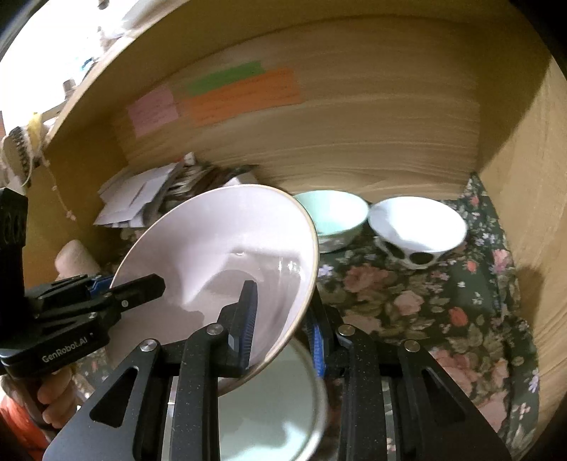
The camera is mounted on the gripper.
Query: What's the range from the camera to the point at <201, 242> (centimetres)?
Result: ~18 centimetres
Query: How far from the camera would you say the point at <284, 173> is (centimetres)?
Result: ~40 centimetres
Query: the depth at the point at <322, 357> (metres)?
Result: ~0.07 metres
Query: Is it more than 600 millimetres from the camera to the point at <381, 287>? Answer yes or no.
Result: no
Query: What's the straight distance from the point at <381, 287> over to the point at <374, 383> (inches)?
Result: ~9 inches
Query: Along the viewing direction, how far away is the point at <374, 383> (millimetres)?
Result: ~50 millimetres
